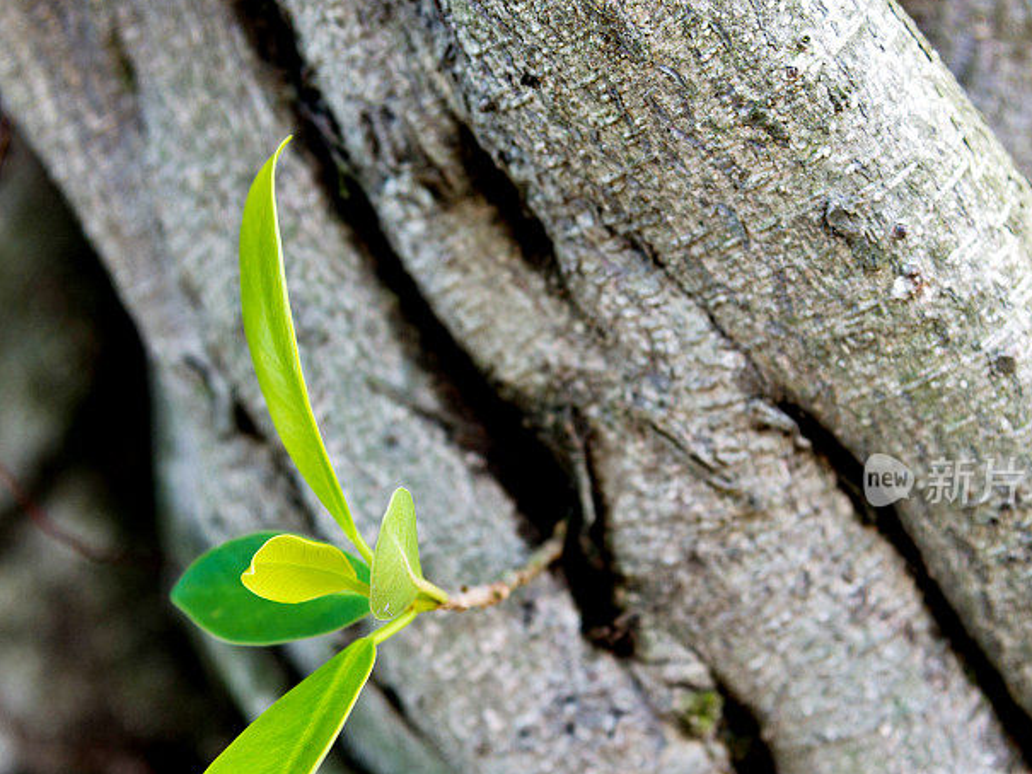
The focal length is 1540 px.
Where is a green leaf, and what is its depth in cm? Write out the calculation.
Location: (284, 346)
Edge pixels: (256, 176), (365, 554)
Apparent span = √((365 − 256)² + (554 − 176)²) = 393 px
True span ≈ 6.0 cm
Distance from the camera = focal length × true span / apparent span = 1540 × 6.0 / 393 = 23.5 cm
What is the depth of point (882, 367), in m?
0.259
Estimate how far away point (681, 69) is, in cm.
23.6
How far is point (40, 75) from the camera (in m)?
0.311
